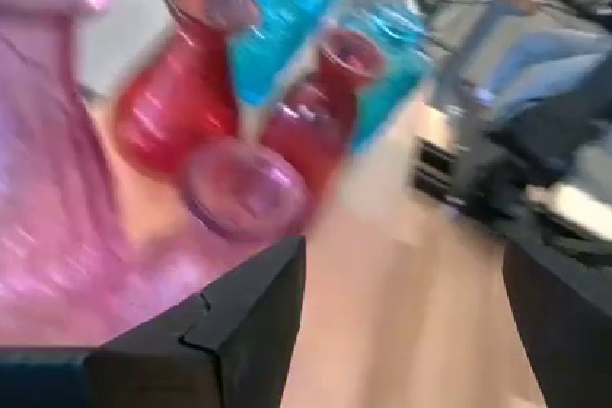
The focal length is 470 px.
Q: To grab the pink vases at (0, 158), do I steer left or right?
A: Easy: left.
